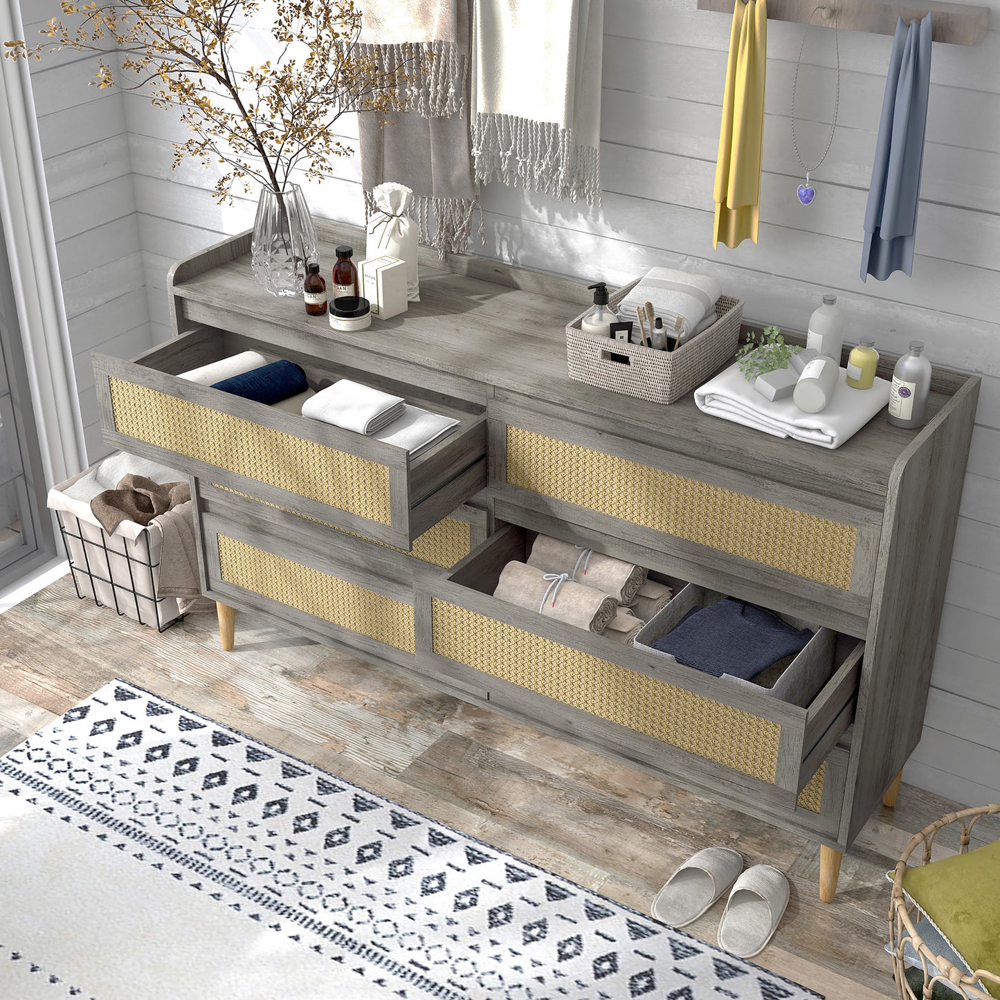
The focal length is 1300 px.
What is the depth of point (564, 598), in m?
2.31
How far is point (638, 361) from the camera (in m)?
2.19
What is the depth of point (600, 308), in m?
2.23
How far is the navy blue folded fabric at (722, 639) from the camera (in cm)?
223.2
